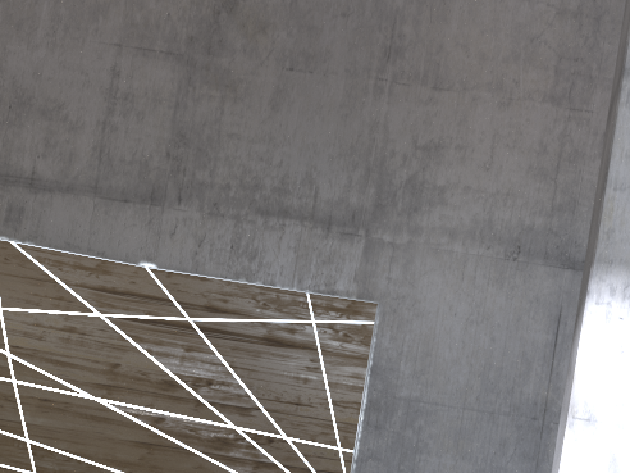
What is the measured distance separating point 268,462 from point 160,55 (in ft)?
8.66

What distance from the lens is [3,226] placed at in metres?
7.51

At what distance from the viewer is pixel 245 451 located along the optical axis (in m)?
6.90

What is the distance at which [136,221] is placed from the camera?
7395 mm

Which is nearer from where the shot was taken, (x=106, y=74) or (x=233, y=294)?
(x=233, y=294)

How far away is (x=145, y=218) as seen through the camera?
7.39 metres

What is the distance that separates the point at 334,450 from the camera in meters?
6.82

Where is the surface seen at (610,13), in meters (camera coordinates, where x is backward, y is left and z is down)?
(-7.27, -1.83, -1.35)

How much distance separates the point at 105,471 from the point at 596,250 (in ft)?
14.0

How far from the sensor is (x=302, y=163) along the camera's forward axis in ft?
24.0

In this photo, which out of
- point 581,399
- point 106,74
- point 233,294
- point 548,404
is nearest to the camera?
point 581,399

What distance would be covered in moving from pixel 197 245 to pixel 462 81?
6.34 ft

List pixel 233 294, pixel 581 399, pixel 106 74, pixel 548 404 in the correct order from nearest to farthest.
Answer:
pixel 581 399
pixel 548 404
pixel 233 294
pixel 106 74

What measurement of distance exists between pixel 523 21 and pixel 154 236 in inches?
104

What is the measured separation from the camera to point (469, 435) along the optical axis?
675cm

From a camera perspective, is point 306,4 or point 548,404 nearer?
point 548,404

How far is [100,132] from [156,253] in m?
0.84

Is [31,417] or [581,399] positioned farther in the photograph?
[31,417]

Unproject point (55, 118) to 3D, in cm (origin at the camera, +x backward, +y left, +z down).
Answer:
(-763, 160, -69)

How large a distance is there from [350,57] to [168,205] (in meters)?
1.46

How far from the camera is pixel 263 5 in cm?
761

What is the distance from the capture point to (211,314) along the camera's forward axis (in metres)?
7.15

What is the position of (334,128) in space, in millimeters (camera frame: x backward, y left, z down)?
(-7349, -134, -646)
